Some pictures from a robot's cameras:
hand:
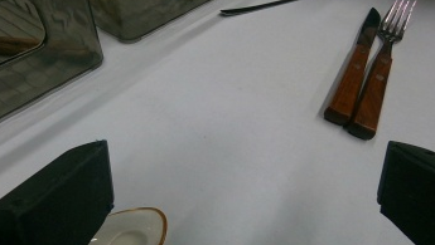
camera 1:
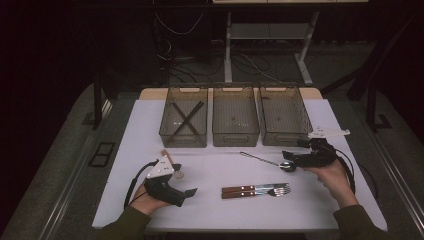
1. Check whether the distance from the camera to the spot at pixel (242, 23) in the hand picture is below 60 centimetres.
Yes.
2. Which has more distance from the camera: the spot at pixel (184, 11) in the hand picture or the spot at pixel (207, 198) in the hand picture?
spot at pixel (184, 11) in the hand picture
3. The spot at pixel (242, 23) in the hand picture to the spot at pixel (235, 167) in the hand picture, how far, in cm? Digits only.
15.9
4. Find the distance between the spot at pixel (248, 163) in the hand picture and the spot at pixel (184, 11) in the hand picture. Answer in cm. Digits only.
16.4
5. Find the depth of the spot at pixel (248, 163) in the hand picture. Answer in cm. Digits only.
15.6
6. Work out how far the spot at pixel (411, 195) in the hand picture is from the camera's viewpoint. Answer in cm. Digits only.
7.3
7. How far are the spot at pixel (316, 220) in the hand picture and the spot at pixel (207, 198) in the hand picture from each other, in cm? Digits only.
5.7
